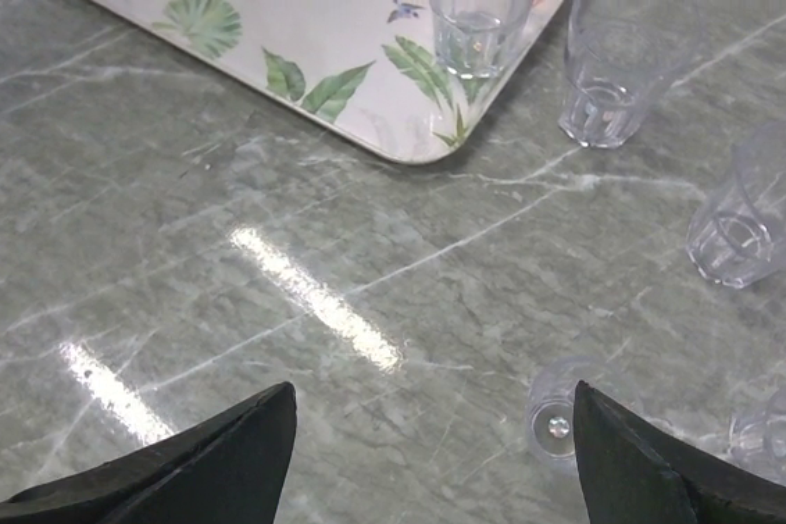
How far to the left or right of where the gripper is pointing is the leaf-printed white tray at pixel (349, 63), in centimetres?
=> left 7.7 centimetres
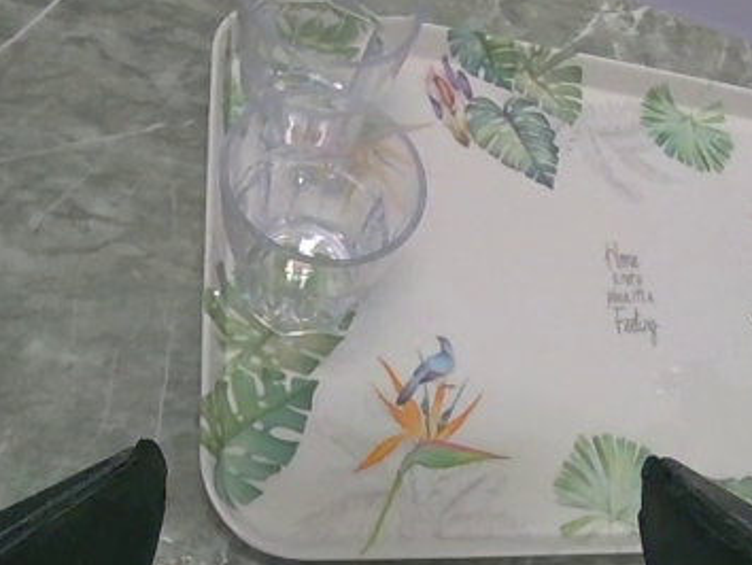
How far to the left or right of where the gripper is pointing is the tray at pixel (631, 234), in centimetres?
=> right 12.0 centimetres
